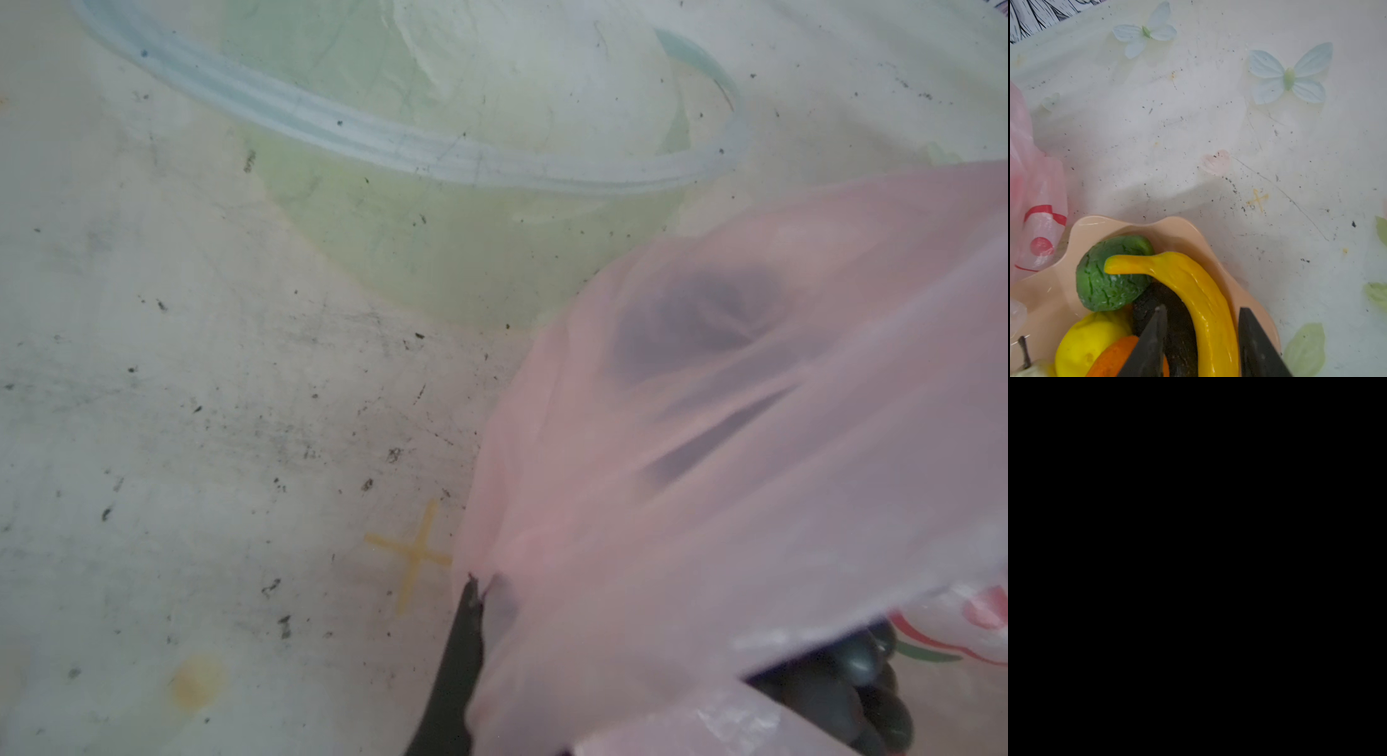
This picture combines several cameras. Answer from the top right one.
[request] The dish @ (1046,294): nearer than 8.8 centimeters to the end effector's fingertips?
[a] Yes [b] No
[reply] [b]
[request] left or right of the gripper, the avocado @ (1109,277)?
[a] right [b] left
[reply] [b]
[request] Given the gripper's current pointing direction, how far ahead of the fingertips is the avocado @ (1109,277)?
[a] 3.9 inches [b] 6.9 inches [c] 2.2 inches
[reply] [c]
